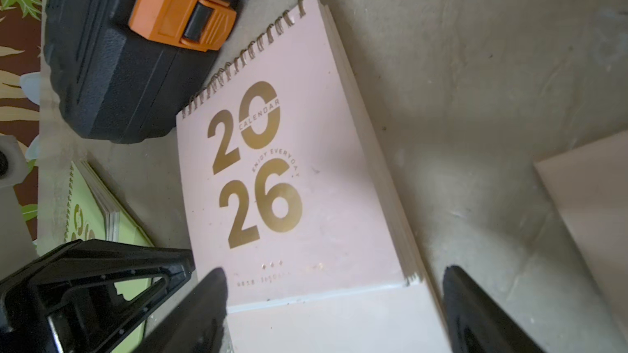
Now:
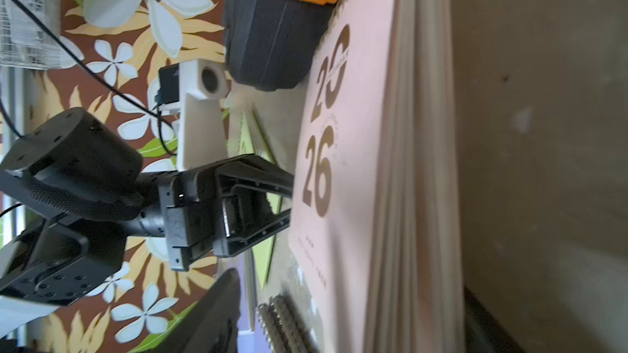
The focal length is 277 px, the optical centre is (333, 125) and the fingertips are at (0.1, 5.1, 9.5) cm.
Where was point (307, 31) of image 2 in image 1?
[185, 77]
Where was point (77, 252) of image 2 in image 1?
out of view
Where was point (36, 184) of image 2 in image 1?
out of view
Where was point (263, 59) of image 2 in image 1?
[129, 108]
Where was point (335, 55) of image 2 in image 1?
[248, 106]
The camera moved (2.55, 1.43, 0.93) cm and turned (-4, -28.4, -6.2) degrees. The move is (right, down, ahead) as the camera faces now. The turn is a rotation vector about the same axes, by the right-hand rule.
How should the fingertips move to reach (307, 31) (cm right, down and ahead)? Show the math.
In image 1: (185, 77)
Lens distortion: small
Without the rotation = (185, 77) rotated by (4, 28.4, 6.2) degrees = (339, 56)
Shift in x = 339 − 307 = 32 px
Pixels from centre = 339 − 333 = 6 px
Depth = (focal length × move right − pixels from centre × move ahead) / shift = (277 × 2.55 − 6 × 0.93) / 32 = (706.35 − 5.58) / 32 = 700.77 / 32 = 21.9 cm
Right of the camera ≈ -2.1 cm
Down from the camera ≈ -7.0 cm
From the fingertips = (right, down, depth) − fingertips = (-2.1, -7.0, 21.9) − (0.1, 5.1, 9.5) = (-2.2, -12.1, 12.4) cm
If I closed now, would that point be between the fingertips? no
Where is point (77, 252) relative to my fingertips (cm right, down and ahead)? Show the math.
In image 1: out of view, so can't triangulate
Depth by eye ≈ 23.6 cm
Right of the camera ≈ -21.9 cm
Down from the camera ≈ 10.1 cm
From the fingertips = (right, down, depth) − fingertips = (-21.9, 10.1, 23.6) − (0.1, 5.1, 9.5) = (-22.0, 5.0, 14.1) cm
If I closed now, would that point be between the fingertips? no
